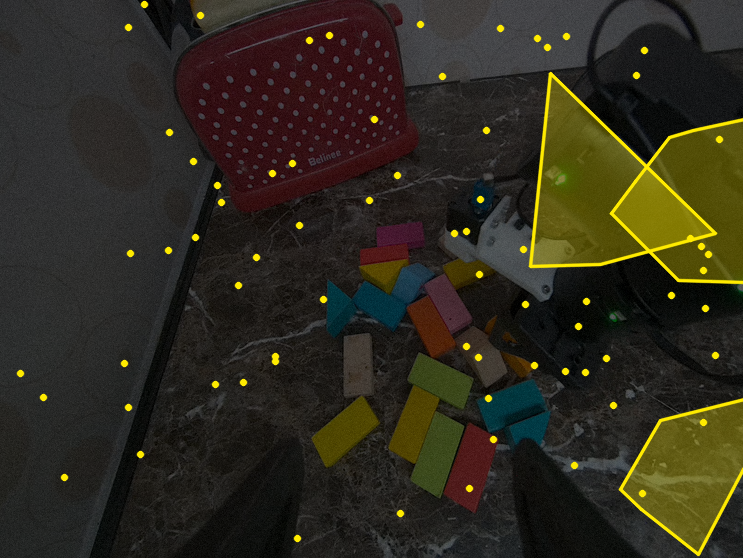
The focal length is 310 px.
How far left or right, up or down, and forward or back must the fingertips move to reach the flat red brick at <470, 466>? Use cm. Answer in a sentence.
The move that takes the tool tip to the flat red brick at <470, 466>, in its own frame, is 6.0 cm right, 17.5 cm down and 11.4 cm forward.
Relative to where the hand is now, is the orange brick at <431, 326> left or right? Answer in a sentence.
With respect to the fingers, the orange brick at <431, 326> is located on the right.
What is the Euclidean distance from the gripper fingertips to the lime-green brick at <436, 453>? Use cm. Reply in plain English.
Distance from the fingertips to the lime-green brick at <436, 453>: 21.4 cm.
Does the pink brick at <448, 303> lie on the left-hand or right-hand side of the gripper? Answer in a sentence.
The pink brick at <448, 303> is positioned to the gripper's right.
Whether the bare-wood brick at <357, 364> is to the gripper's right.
No.
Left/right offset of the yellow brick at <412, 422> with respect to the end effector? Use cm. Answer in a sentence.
Measured sideways from the fingers, the position of the yellow brick at <412, 422> is 0.9 cm right.
